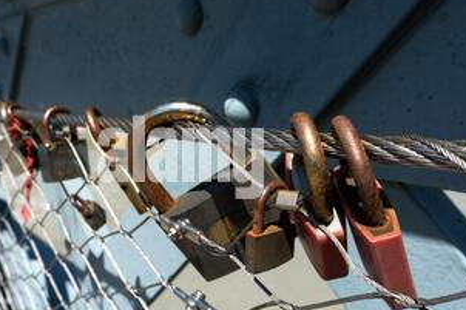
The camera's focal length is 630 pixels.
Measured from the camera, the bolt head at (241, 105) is 15.6 in away.
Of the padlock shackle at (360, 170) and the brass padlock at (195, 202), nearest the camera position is the padlock shackle.
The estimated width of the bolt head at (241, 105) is 1.1 in.
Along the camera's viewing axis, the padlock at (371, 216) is 9.0 in out.
